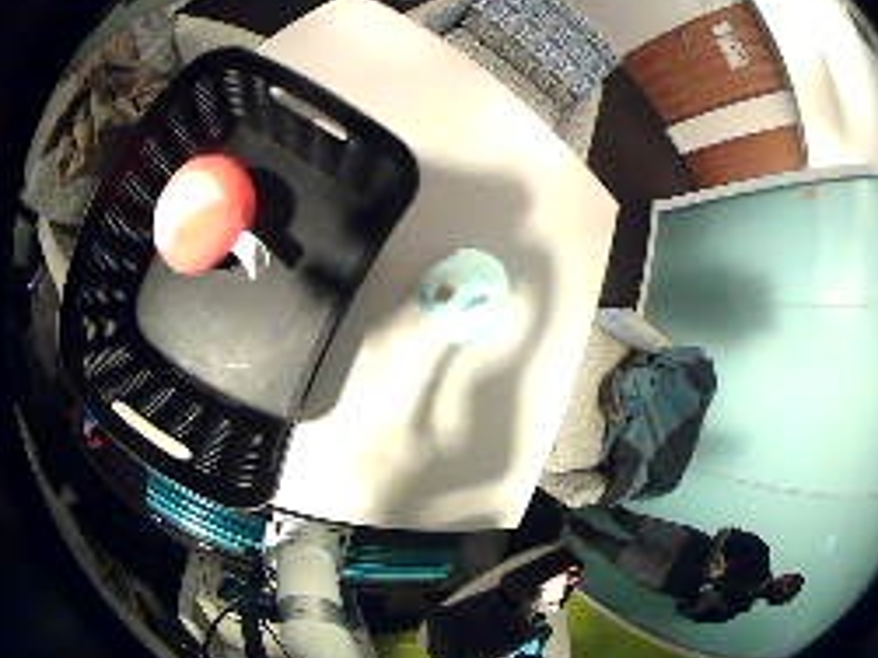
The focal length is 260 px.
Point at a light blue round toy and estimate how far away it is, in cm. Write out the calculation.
Pixel: (466, 288)
Endpoints: (442, 262), (495, 323)
Size in the image = √((495 − 442)² + (323 − 262)²) = 81 px
Physical size ≈ 9.4 cm
Depth = focal length × physical size / size in the image = 260 × 9.4 / 81 = 30.2 cm
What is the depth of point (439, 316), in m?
0.30
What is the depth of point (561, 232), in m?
0.51
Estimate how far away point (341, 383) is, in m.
0.30
